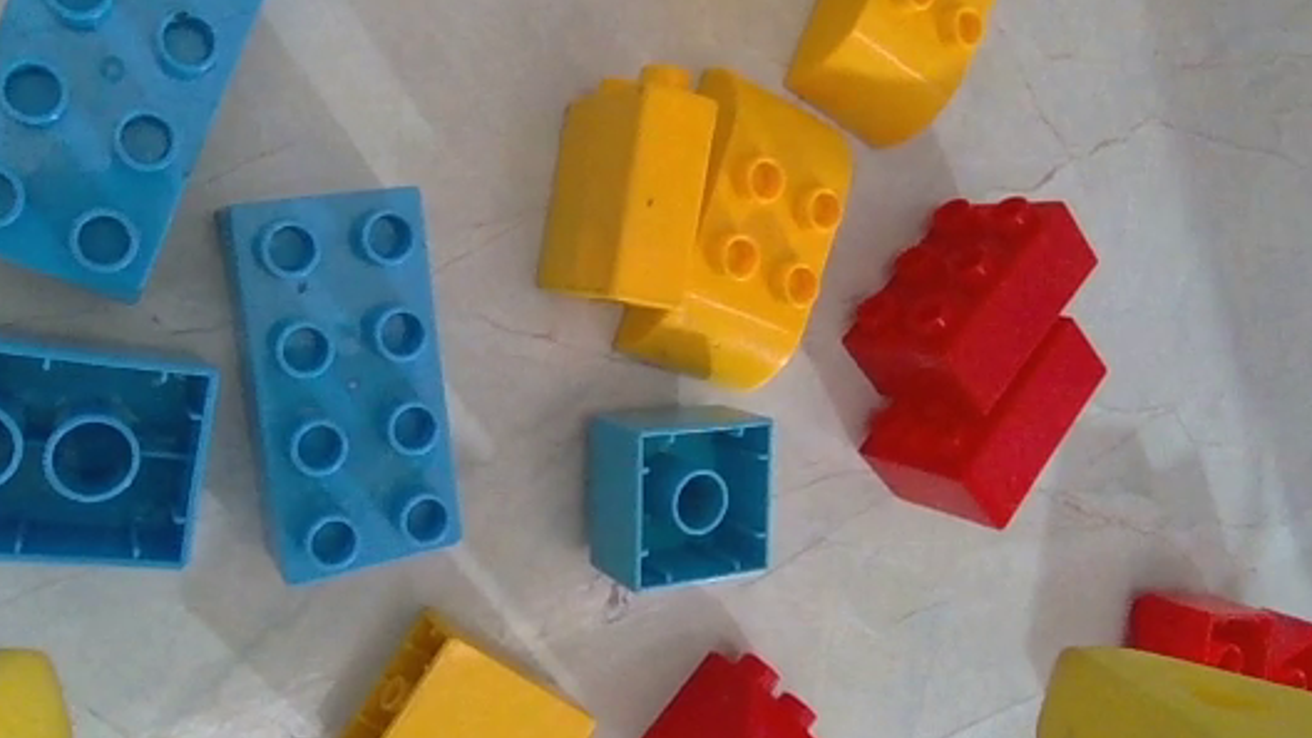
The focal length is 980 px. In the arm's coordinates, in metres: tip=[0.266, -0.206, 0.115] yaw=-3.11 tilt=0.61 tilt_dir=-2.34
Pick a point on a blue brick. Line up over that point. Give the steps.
Blue brick: at (125, 23)
Going straight down, the gripper lands at: (343, 528)
Offset right in the picture: about -0.031 m
Offset up in the picture: about 0.078 m
Picture right, in the arm's axes = (cos(yaw), sin(yaw)) = (cos(-3.11), sin(-3.11)) = (-1.000, -0.032)
Picture up, in the arm's axes = (-sin(yaw), cos(yaw)) = (0.032, -1.000)
Move = offset right * picture right + offset up * picture up = -0.031 * (-1.000, -0.032) + 0.078 * (0.032, -1.000) = (0.033, -0.077) m
New position = tip + move = (0.266, -0.206) + (0.033, -0.077) = (0.299, -0.283) m
Distance to move = sqrt(0.033^2 + (-0.077)^2) = 0.084 m
Already lined up (within 0.02 m)? 0.084 >= 0.02, so no
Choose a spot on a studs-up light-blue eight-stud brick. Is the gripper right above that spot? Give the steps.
Studs-up light-blue eight-stud brick: at (329, 272)
Going straight down, the gripper lands at: (343, 528)
Offset right in the picture: about -0.001 m
Offset up in the picture: about 0.041 m
Picture right, in the arm's axes = (cos(yaw), sin(yaw)) = (cos(-3.11), sin(-3.11)) = (-1.000, -0.032)
Picture up, in the arm's axes = (-sin(yaw), cos(yaw)) = (0.032, -1.000)
Move = offset right * picture right + offset up * picture up = -0.001 * (-1.000, -0.032) + 0.041 * (0.032, -1.000) = (0.002, -0.041) m
New position = tip + move = (0.266, -0.206) + (0.002, -0.041) = (0.268, -0.247) m
Distance to move = sqrt(0.002^2 + (-0.041)^2) = 0.041 m
Lined up (within 0.02 m)? 0.041 >= 0.02, so no
